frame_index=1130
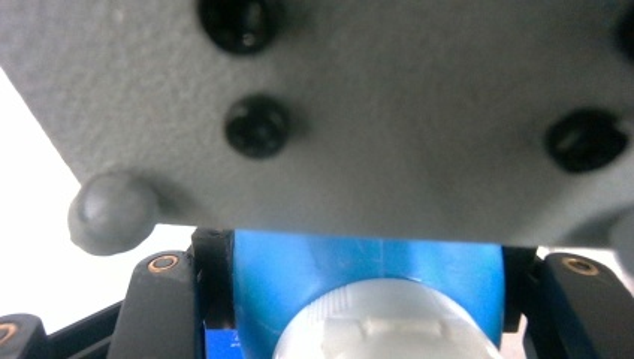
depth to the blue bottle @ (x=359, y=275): 65 mm.
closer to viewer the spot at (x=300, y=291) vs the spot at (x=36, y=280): The spot at (x=300, y=291).
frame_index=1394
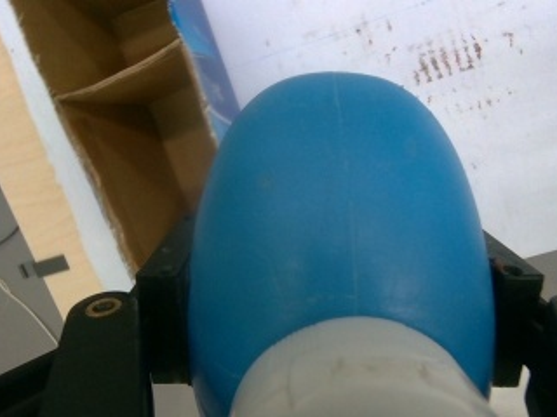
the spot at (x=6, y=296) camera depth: 1238 mm.
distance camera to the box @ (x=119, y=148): 319 mm.
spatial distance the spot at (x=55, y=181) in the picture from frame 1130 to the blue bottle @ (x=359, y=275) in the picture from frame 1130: 313 mm.
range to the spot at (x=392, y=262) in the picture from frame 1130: 65 mm.
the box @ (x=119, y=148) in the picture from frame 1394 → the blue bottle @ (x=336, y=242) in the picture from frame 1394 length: 295 mm.
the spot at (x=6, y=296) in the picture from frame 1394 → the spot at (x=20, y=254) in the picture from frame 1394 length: 165 mm.
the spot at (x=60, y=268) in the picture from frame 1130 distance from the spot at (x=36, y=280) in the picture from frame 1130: 24 mm.
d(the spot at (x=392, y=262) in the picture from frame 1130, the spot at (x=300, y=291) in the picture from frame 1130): 19 mm.
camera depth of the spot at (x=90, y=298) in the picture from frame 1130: 295 mm.
